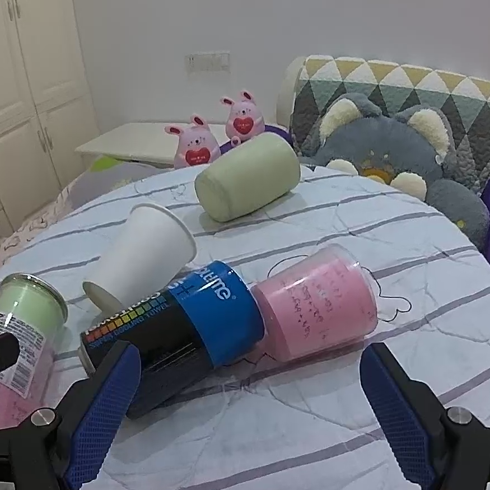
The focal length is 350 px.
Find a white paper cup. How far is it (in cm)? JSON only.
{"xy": [150, 249], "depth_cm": 27.0}
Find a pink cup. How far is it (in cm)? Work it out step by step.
Pixel: (318, 304)
Opposite edges: (263, 319), (369, 284)
Size in pixels = √((369 − 263)² + (319 − 284)²) = 112 px
True size ≈ 7.0 cm
Depth = focal length × true size / size in pixels = 350 × 7.0 / 112 = 21.9 cm
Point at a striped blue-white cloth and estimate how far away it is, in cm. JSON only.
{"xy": [265, 484], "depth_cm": 16.2}
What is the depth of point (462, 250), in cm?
30.4
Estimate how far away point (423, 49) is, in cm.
85.6
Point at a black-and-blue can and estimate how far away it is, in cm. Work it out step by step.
Pixel: (203, 322)
Opposite edges: (149, 298), (197, 380)
Size in pixels = √((197 − 149)² + (380 − 298)²) = 95 px
True size ≈ 5.9 cm
Depth = focal length × true size / size in pixels = 350 × 5.9 / 95 = 21.7 cm
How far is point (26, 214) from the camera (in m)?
1.689
